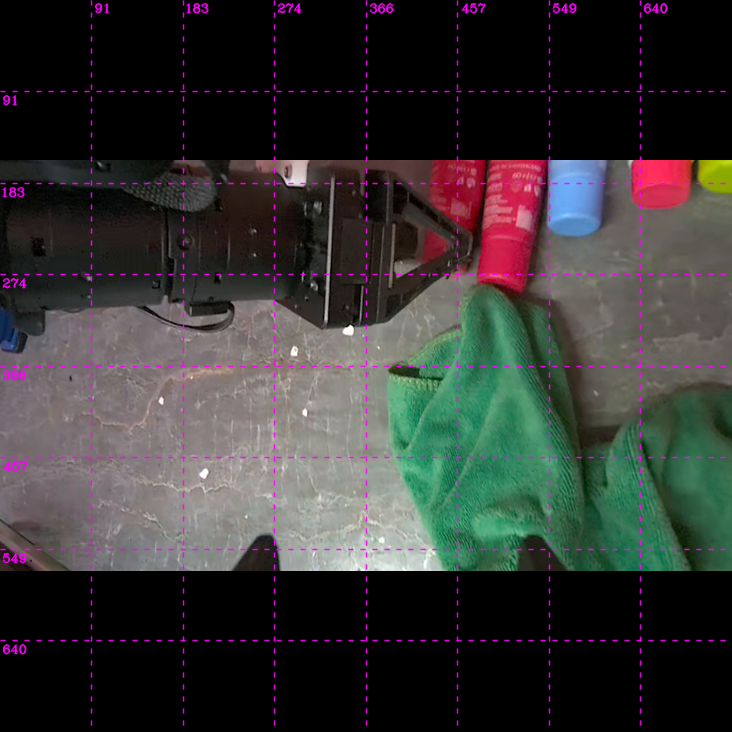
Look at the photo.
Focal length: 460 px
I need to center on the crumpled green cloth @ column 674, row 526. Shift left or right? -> Right.
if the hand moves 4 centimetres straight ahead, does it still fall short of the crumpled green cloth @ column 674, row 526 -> Yes.
